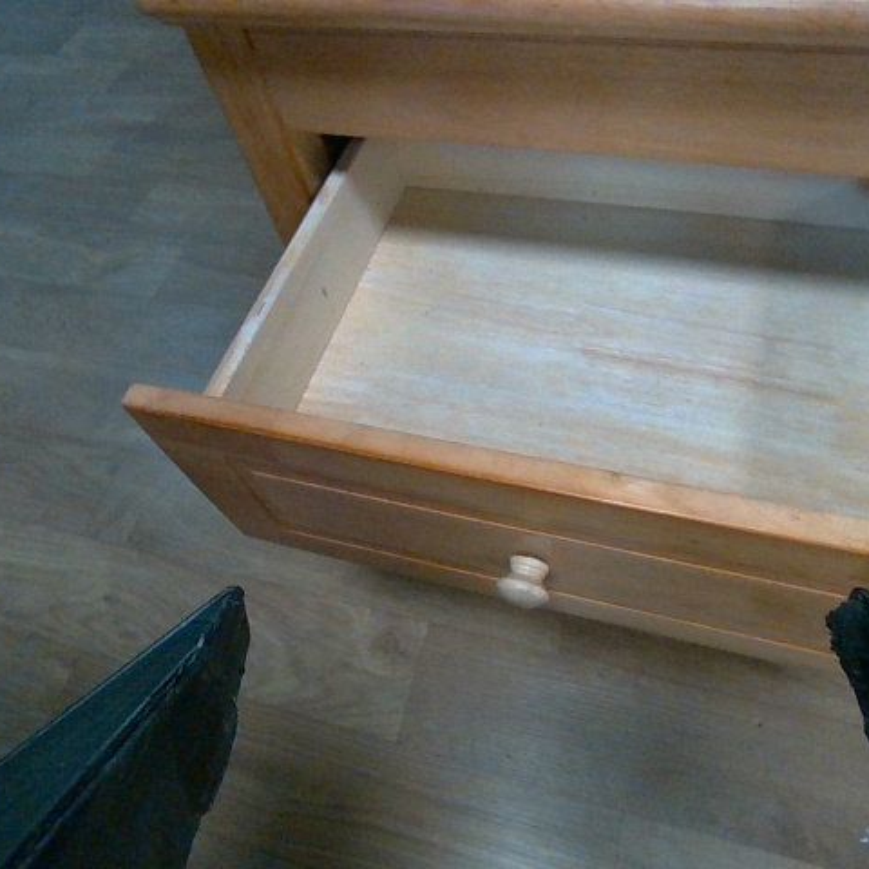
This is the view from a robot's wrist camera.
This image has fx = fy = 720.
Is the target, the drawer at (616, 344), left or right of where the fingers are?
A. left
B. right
B
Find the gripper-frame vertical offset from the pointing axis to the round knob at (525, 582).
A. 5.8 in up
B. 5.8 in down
B
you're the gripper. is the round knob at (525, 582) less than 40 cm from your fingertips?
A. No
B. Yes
B
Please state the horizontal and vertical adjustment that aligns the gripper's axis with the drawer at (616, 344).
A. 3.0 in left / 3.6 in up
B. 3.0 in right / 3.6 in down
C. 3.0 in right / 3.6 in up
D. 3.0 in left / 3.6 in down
B
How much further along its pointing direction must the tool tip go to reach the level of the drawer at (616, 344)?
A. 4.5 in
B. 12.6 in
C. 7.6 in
B
